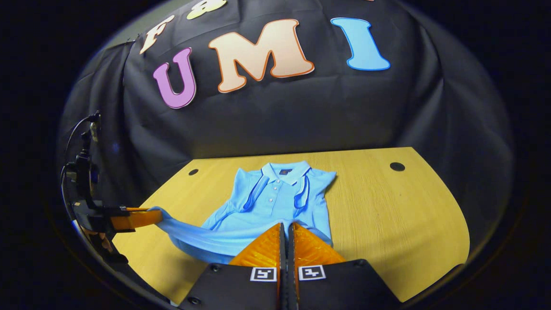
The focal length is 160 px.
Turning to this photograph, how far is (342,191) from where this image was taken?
14.88 inches

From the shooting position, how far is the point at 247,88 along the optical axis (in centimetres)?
50.3

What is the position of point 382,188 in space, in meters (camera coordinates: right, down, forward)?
(0.298, 0.106, 0.339)

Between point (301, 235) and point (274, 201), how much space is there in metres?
0.296

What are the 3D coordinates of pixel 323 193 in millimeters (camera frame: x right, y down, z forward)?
(124, 114, 376)

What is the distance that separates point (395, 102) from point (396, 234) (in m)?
0.525

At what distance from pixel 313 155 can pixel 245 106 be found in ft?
1.122

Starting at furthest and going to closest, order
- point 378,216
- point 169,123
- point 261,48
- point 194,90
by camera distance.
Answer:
point 169,123, point 194,90, point 261,48, point 378,216

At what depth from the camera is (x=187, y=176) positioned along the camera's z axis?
2.056ft

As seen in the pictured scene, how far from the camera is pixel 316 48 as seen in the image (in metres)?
0.386

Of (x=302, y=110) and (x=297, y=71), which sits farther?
(x=302, y=110)

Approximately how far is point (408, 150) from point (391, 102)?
24.0cm

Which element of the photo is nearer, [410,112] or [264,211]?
[264,211]

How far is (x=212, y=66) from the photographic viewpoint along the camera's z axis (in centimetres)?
44.8

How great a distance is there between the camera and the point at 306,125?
0.551m

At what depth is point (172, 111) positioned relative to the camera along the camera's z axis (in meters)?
0.529

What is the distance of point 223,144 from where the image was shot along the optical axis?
66.1cm

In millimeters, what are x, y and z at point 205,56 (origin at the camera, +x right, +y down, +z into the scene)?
(-278, -428, 419)

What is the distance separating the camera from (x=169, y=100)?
49.7cm

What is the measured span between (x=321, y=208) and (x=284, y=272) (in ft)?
0.974

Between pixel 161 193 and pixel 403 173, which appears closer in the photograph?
pixel 403 173

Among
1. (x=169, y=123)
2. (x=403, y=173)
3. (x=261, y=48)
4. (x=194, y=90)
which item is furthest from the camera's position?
(x=169, y=123)

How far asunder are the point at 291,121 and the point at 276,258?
20.65 inches
